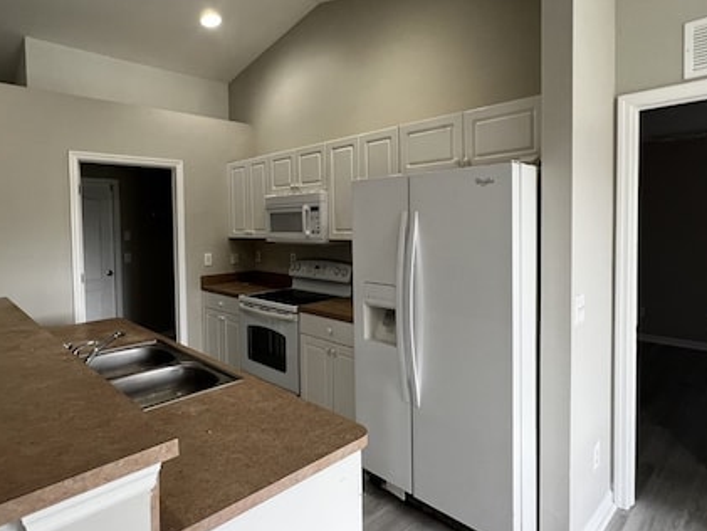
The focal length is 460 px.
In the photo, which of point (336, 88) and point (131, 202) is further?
point (131, 202)

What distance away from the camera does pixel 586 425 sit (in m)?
2.21

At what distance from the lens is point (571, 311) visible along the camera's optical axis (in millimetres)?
2009

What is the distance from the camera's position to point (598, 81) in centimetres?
213

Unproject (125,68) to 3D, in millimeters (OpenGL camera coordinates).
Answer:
(-2093, 1807, -4036)

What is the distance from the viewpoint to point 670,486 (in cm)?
272

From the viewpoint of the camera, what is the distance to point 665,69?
217 cm

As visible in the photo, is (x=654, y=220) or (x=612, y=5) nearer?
(x=612, y=5)

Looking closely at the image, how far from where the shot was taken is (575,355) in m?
2.05

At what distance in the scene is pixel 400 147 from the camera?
3.00m

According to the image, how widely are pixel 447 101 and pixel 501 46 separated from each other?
1.54ft

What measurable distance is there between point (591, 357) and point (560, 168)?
898 mm

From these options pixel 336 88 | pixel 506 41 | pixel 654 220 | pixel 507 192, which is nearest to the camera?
pixel 507 192

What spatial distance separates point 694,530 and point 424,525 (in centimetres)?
127

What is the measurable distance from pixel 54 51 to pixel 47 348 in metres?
3.43

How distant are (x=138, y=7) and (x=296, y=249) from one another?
231 centimetres

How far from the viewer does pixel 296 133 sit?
4142mm

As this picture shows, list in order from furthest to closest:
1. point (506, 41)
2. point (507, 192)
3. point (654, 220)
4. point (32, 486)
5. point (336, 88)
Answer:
point (654, 220)
point (336, 88)
point (506, 41)
point (507, 192)
point (32, 486)

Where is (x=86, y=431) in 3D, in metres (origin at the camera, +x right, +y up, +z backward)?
(-0.46, -0.28, -0.78)

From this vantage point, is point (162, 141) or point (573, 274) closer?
point (573, 274)

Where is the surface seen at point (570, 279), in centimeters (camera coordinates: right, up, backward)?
(89, -5, -199)

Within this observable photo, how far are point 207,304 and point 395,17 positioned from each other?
114 inches

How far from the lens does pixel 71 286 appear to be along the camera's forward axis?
340cm
